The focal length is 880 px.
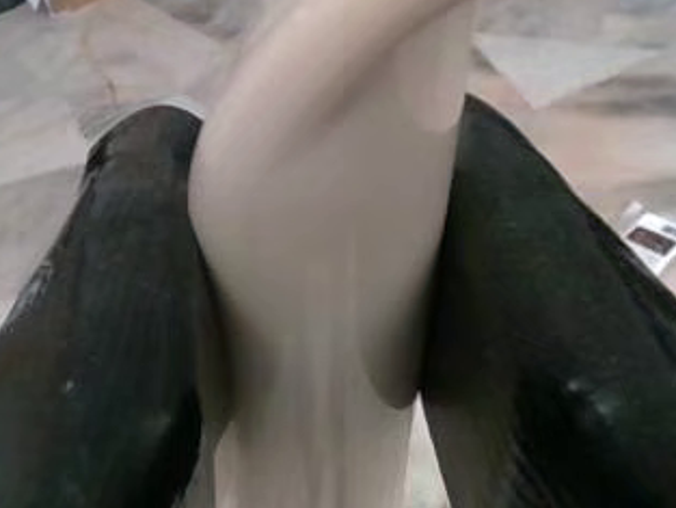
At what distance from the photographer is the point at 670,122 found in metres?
1.170

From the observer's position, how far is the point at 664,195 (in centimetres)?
108.7

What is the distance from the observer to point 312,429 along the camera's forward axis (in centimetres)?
8.5

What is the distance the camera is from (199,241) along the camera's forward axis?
0.071 m

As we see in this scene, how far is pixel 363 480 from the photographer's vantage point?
0.099 m

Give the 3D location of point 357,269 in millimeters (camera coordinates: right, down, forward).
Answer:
(1, 1, 68)

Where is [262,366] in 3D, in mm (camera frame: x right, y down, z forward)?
(-7, 10, 78)

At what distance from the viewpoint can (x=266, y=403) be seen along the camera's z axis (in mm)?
83

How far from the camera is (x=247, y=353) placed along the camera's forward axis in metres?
0.077

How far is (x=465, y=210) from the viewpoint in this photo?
0.239ft

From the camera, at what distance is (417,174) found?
6.5 centimetres

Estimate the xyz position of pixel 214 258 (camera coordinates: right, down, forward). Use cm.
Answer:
(-1.0, 0.0, 7.0)
